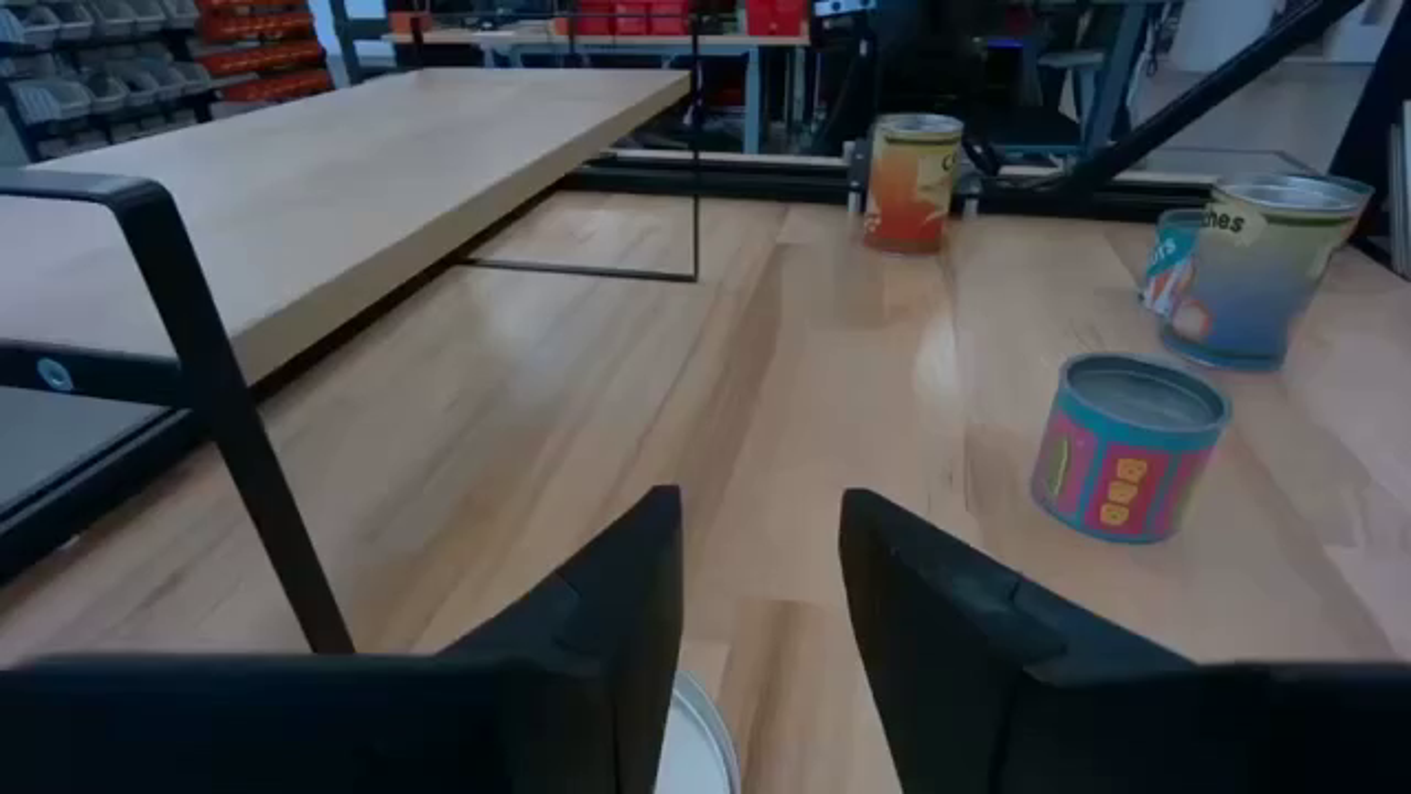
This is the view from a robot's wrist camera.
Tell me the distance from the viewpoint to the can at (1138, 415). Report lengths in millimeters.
296 millimeters
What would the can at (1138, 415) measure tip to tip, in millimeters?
83 millimeters
